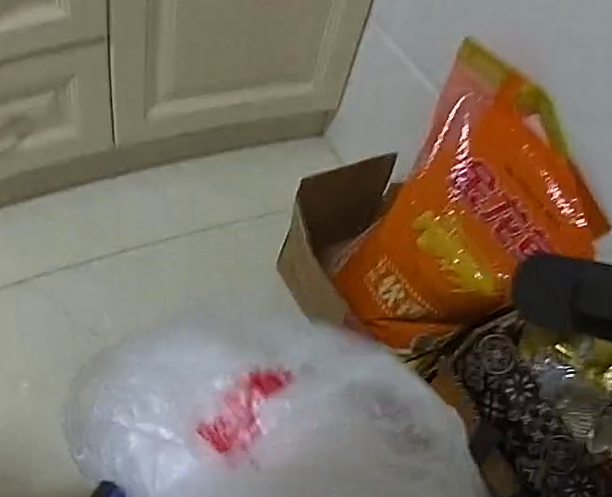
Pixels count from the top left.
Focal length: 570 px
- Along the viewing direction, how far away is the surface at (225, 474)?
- roughly 10.0 cm
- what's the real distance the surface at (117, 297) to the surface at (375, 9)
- roughly 61.9 cm
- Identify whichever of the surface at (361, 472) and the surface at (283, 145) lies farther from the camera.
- the surface at (283, 145)
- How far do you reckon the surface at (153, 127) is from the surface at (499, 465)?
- roughly 72.5 cm
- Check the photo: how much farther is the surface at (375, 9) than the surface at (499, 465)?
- roughly 35.6 cm
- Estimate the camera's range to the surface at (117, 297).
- roughly 83.8 cm
